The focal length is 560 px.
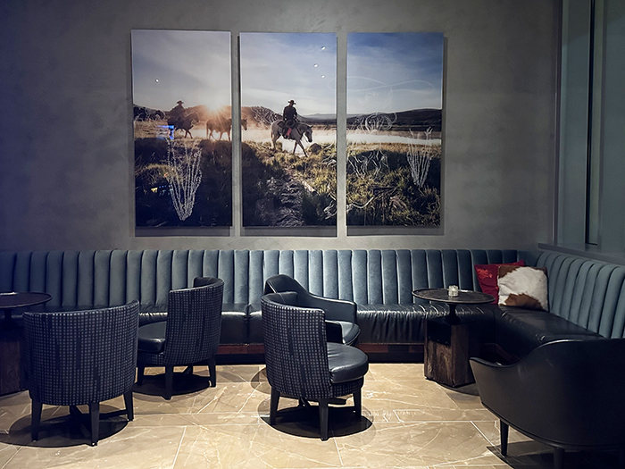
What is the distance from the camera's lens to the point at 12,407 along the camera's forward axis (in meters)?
3.98

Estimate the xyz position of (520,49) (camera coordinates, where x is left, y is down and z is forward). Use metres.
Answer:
(-2.15, -1.91, 5.79)

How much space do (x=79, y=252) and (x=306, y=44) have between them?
306 cm

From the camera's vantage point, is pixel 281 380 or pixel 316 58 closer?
pixel 281 380

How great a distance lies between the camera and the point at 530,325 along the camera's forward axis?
14.8 ft

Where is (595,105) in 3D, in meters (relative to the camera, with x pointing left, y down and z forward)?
(-2.67, -1.21, 5.30)

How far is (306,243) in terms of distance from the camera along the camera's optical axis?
5.81 m

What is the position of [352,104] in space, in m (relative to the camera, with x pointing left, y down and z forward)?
(-0.40, -1.31, 5.70)

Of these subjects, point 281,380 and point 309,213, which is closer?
point 281,380

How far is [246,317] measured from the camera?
498 centimetres

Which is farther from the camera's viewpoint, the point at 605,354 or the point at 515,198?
the point at 515,198

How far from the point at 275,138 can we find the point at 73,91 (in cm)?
207

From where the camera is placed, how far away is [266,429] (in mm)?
3576

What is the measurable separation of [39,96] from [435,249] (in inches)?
169

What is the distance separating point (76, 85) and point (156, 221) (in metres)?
1.57

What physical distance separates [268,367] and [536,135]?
12.9 feet

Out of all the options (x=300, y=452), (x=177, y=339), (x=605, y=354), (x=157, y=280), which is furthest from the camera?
(x=157, y=280)

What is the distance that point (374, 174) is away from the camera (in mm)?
5738

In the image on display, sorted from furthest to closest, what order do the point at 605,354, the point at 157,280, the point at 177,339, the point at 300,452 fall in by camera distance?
the point at 157,280 > the point at 177,339 > the point at 300,452 > the point at 605,354

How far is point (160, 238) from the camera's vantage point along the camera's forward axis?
575 centimetres

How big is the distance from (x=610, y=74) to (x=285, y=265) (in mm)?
3476

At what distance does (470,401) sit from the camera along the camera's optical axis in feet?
13.5

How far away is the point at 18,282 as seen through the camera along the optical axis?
17.7 ft
